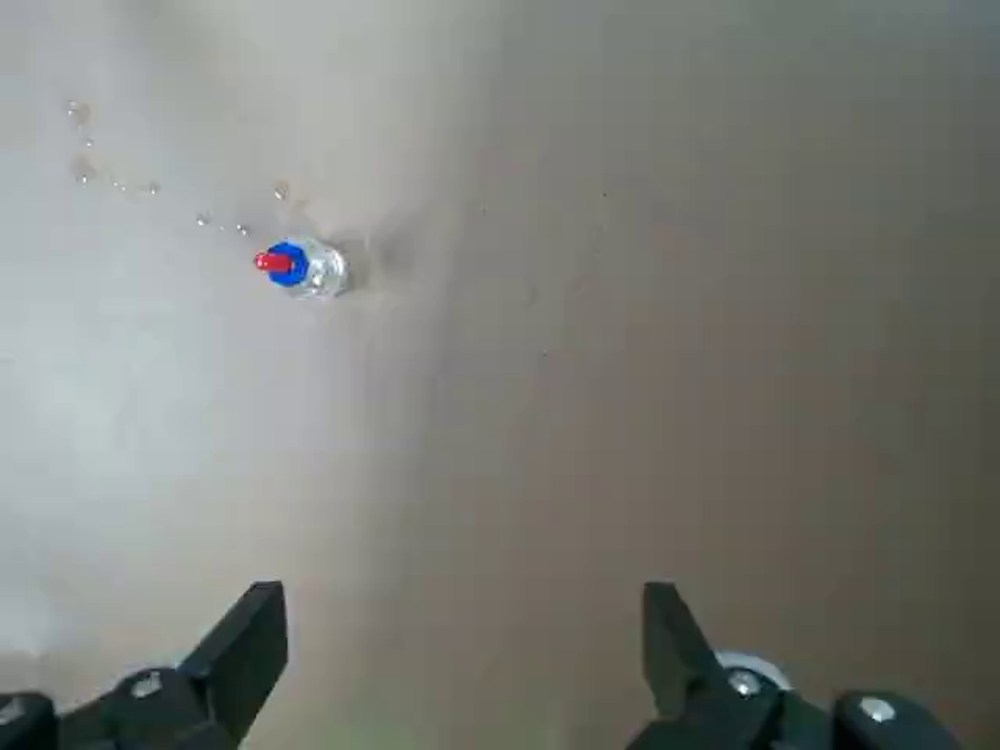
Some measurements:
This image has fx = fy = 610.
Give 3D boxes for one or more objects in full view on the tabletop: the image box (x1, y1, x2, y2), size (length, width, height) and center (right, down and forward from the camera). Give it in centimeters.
clear plastic bottle: [255, 236, 350, 297]; [5.9, 5.2, 11.7]; [-17.3, -10.1, 54.6] cm

